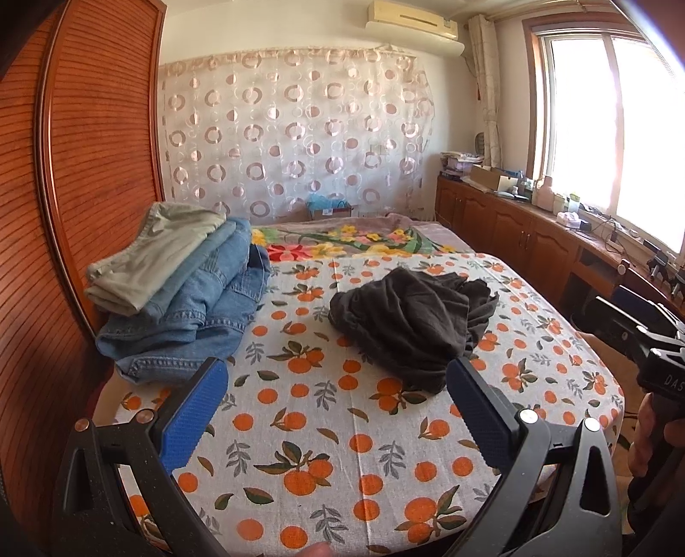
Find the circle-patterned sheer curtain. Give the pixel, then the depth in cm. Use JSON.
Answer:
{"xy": [295, 142], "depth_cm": 179.2}

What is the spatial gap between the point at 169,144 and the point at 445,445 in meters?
2.350

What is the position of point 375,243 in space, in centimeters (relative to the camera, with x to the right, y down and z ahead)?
(19.1, -21.0, 125.8)

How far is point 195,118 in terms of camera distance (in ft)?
4.967

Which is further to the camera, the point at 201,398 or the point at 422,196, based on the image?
the point at 422,196

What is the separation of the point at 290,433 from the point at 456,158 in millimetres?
2275

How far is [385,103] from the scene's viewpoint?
5.647ft

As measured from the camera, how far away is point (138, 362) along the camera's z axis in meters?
0.213

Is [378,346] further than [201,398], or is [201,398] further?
[378,346]

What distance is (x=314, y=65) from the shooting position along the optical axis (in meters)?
1.480

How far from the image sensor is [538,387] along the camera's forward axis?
0.237 m

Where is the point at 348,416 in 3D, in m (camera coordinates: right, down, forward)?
(0.012, 0.125, 0.233)

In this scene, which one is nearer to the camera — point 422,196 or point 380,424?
point 380,424

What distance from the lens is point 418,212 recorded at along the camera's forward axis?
7.314ft

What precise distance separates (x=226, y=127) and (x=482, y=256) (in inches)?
77.00

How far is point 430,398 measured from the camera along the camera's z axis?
24.7 cm

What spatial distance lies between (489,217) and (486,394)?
1899 mm

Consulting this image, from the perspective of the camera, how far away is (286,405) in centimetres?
24.3

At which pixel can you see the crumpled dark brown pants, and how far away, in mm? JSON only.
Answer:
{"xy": [410, 326], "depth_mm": 270}
